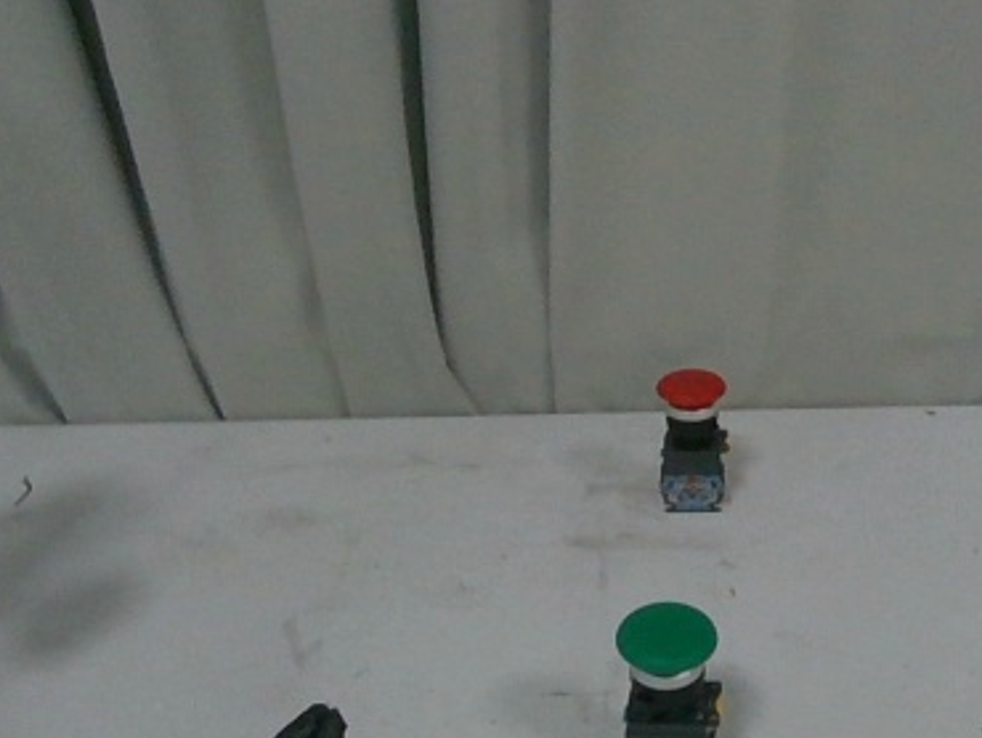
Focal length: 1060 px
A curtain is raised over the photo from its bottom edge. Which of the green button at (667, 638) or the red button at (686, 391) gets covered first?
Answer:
the green button
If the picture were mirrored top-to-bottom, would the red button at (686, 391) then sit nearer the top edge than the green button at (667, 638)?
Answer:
no
